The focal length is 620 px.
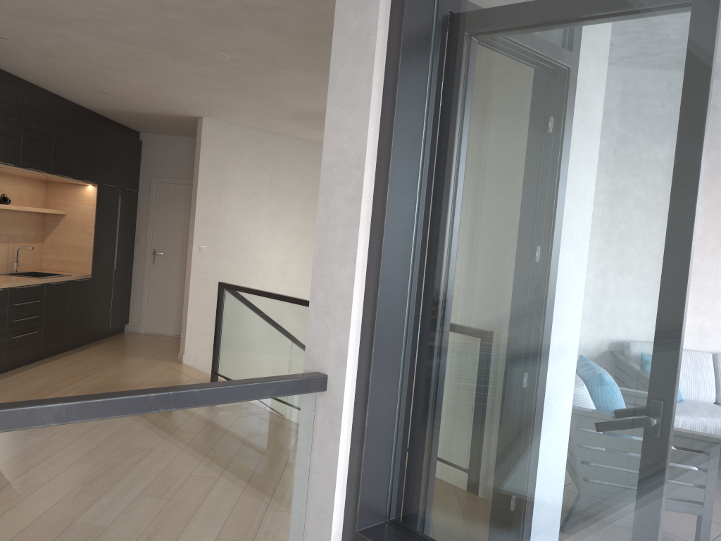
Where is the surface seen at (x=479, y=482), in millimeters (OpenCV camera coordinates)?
(320, 572, 1684)

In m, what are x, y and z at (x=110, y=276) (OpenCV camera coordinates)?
(-3.12, 0.07, 7.78)

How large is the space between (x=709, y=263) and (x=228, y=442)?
125cm

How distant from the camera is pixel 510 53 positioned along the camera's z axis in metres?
1.66

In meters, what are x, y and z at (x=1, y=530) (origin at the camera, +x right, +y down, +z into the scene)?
(-0.77, 0.55, 1.33)

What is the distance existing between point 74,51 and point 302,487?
3953mm

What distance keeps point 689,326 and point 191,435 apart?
1213 millimetres

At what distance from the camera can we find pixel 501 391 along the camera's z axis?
164 centimetres

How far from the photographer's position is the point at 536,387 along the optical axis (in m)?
1.57

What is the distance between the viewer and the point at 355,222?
1828 millimetres

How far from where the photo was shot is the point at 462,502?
5.65 feet

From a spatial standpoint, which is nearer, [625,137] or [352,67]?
[625,137]

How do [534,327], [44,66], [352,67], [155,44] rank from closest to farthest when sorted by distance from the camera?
[534,327]
[352,67]
[155,44]
[44,66]

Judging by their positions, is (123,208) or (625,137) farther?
(123,208)

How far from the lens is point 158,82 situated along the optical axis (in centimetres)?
531

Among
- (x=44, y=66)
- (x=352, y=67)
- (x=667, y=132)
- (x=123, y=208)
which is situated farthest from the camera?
(x=123, y=208)

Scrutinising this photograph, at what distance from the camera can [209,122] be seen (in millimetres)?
6822

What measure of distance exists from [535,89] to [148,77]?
4335 millimetres

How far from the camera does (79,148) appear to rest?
6705 mm

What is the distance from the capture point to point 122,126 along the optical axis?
309 inches

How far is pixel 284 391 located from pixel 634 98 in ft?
3.86

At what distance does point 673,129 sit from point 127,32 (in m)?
3.60

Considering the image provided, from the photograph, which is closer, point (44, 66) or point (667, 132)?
point (667, 132)
